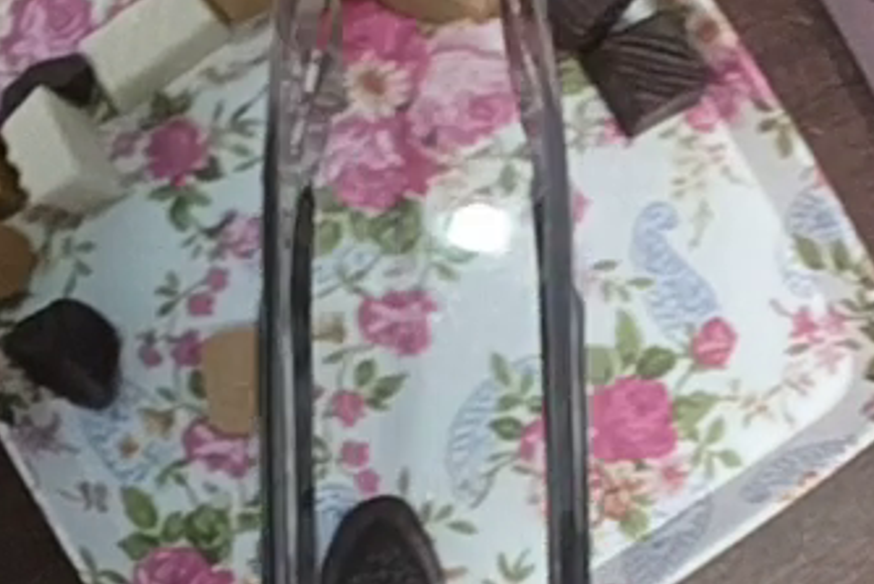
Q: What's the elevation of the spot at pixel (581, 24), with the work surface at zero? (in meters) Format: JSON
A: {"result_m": 0.027}
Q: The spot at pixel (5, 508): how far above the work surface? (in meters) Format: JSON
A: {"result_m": 0.000}
